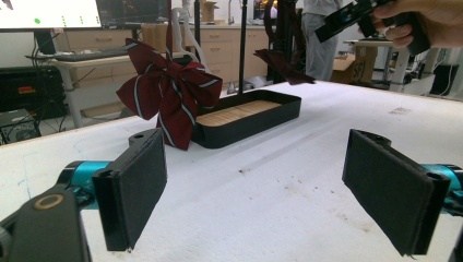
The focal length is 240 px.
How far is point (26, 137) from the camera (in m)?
1.302
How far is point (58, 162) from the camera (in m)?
0.271
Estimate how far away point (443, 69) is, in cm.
255.1
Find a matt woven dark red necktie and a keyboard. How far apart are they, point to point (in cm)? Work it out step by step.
Matt woven dark red necktie: at (170, 87), depth ≈ 29.9 cm
Keyboard: at (75, 57), depth ≈ 124.5 cm
Gap in the image plane ≈ 82.1 cm
Depth gap = 124.5 - 29.9 = 94.6 cm
Total distance = sqrt(gap in the image plane^2 + depth gap^2) = sqrt(82.1^2 + 94.6^2) = 125.3 cm
